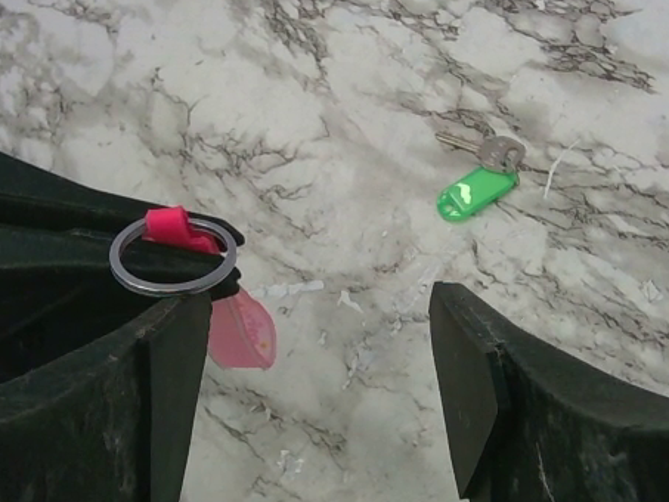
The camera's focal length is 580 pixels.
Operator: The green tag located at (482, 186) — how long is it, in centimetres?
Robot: close to 4.3 cm
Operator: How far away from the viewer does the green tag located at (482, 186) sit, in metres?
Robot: Roughly 0.330 m from the viewpoint.
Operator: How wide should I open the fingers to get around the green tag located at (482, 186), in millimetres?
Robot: I'd say 21 mm.
